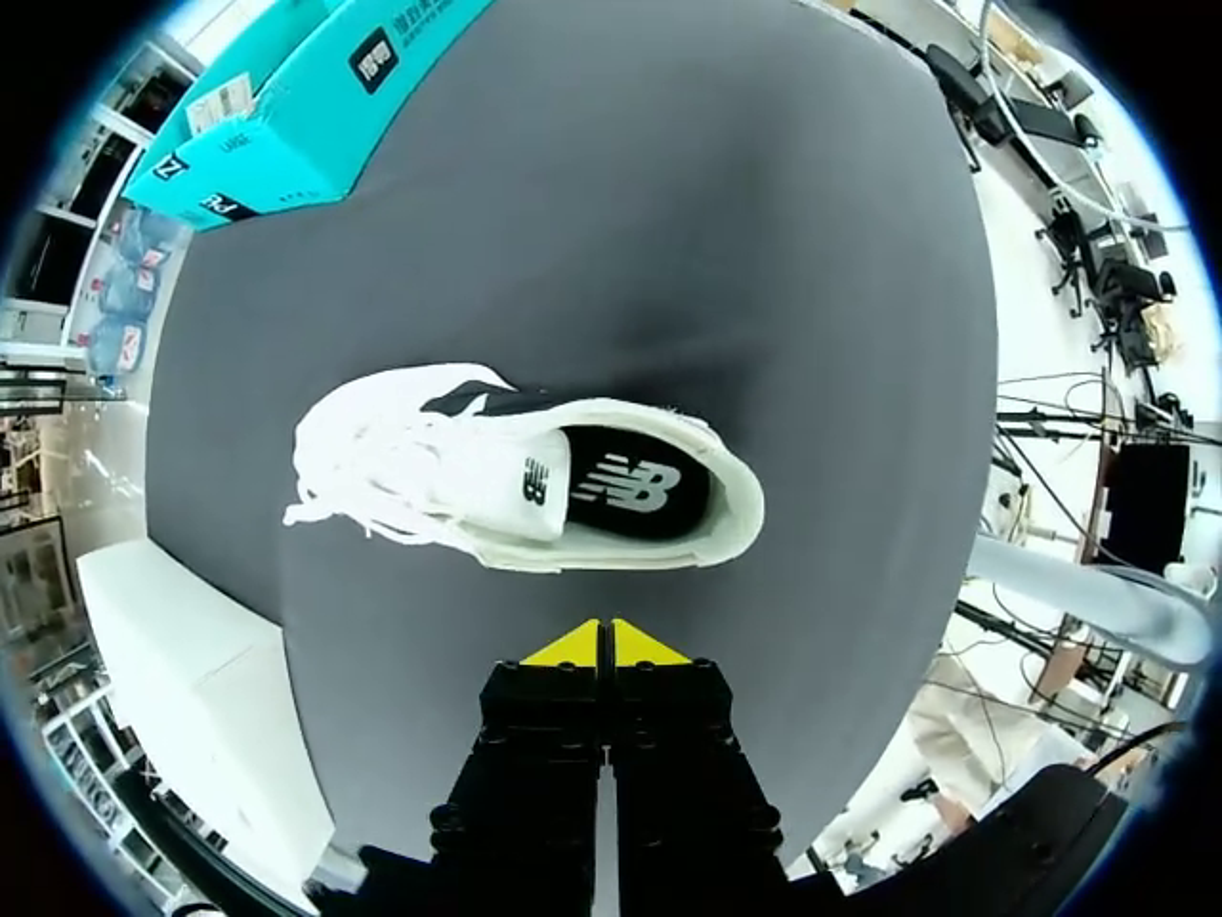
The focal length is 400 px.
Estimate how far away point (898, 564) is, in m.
0.288
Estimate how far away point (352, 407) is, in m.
0.206
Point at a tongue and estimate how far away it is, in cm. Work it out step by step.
Pixel: (506, 488)
Edges: (497, 531), (505, 443)
Size in the image = sqrt((505 - 497)^2 + (531 - 443)^2) = 88 px
True size ≈ 4.3 cm
Depth = focal length * true size / size in the image = 400 * 4.3 / 88 = 19.5 cm
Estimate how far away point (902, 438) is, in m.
0.279
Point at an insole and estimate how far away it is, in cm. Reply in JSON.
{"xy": [638, 488], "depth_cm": 23.5}
